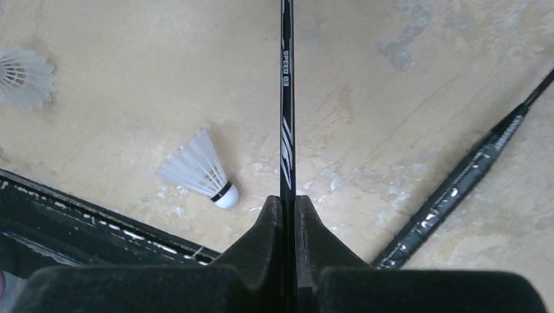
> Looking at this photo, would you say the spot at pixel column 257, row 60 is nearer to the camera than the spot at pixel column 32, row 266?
yes
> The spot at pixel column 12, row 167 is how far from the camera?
43.0 cm
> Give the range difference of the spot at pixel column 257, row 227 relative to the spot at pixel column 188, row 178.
-22.9 cm
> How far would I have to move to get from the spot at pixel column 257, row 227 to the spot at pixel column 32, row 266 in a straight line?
44.6 cm
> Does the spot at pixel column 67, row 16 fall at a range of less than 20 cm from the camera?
no
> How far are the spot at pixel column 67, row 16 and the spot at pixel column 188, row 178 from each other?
22.0 cm
